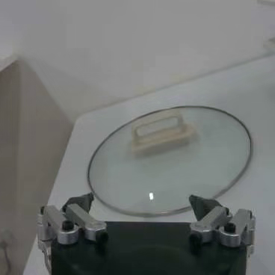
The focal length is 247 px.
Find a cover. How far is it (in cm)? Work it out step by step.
Location: (170, 157)
Edges: (87, 180), (250, 142)
Apparent size = √((250 - 87)² + (180 - 142)²) = 167 px
Actual size ≈ 26.9 cm
Depth = focal length · actual size / apparent size = 247 · 26.9 / 167 = 39.8 cm
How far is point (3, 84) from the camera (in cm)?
61.4
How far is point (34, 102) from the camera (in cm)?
64.5
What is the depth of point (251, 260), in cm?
24.3
